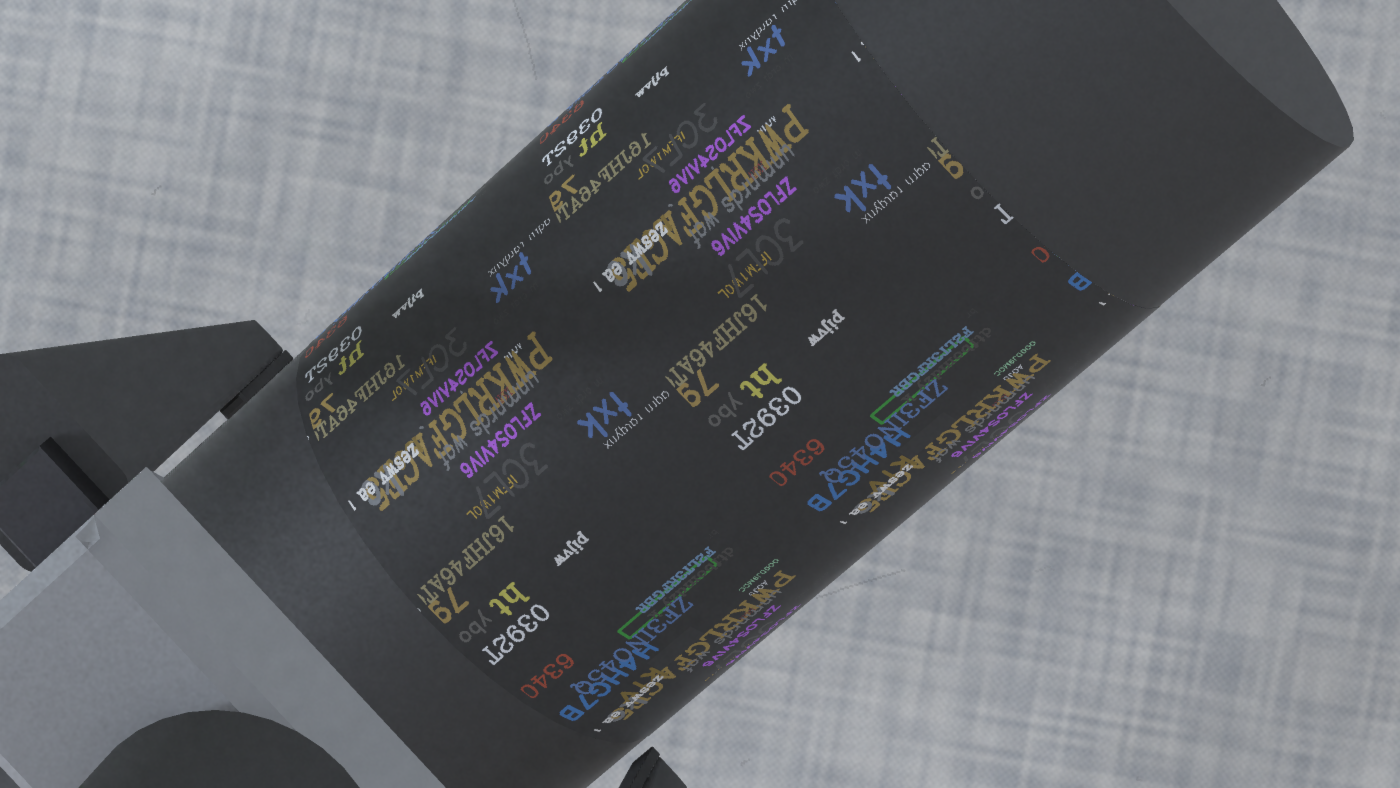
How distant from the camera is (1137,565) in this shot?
0.886 metres

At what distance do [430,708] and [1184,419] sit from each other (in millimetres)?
260

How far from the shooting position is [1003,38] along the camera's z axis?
0.628 m

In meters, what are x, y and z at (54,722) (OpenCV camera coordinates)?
(-0.088, 0.045, 0.569)

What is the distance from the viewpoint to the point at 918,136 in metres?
0.634

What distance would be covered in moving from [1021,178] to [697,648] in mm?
100

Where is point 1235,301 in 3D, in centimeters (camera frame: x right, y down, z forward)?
(11.3, -2.0, 88.4)

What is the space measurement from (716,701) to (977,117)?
0.915 ft

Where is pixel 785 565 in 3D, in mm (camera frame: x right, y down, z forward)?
(14, 28, 672)

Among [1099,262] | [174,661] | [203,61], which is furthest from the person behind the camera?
[203,61]

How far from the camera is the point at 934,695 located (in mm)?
886

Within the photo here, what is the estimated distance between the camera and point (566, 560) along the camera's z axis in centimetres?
66.3

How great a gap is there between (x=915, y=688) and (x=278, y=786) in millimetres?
357

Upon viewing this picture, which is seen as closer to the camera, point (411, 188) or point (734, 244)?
point (734, 244)

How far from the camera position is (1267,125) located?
2.084ft

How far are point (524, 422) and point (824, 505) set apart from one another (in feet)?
0.163

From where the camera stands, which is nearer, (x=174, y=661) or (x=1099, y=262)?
(x=174, y=661)

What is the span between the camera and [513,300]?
66.2 centimetres

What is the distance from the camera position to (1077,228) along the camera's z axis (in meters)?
0.639

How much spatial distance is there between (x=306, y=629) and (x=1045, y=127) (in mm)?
147

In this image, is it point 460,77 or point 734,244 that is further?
point 460,77

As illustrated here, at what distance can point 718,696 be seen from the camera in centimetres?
88.6

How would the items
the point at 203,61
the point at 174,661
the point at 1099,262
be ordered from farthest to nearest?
the point at 203,61
the point at 1099,262
the point at 174,661
